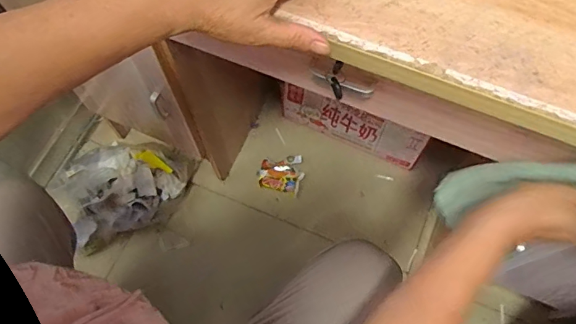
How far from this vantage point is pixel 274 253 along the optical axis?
1019 millimetres

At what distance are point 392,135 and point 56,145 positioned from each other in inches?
31.44

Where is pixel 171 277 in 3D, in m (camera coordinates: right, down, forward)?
(-0.258, 0.255, 1.001)

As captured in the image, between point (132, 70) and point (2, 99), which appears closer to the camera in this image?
point (2, 99)

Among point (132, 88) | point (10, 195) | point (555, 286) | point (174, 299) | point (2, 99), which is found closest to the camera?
point (2, 99)

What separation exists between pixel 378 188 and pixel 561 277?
441mm

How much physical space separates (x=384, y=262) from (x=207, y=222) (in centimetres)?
58.4

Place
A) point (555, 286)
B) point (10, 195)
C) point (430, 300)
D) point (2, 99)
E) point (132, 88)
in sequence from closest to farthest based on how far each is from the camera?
point (2, 99) → point (430, 300) → point (10, 195) → point (555, 286) → point (132, 88)

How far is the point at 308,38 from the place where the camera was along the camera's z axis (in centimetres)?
35.2

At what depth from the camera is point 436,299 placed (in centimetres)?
39.6

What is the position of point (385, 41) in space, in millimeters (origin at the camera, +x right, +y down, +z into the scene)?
(77, -94, 355)

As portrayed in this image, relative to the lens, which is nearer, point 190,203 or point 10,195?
point 10,195

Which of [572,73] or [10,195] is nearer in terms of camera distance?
[572,73]

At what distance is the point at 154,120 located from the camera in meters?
1.182

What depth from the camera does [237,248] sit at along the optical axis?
102.8cm

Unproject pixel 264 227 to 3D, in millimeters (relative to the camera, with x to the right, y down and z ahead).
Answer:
(-53, 150, 1041)

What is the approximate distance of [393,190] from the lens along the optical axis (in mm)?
1052

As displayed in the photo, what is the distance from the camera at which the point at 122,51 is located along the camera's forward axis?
1.120 feet

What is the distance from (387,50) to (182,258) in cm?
79.6

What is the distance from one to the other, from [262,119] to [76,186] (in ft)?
1.477

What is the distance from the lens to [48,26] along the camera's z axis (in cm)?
31.8

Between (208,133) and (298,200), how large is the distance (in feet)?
0.841

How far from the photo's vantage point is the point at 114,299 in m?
0.412
